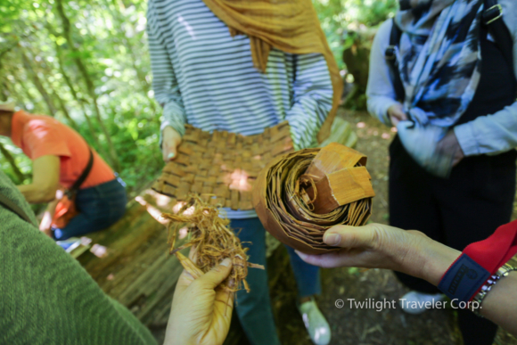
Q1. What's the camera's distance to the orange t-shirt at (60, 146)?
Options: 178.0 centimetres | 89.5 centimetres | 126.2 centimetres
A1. 126.2 centimetres

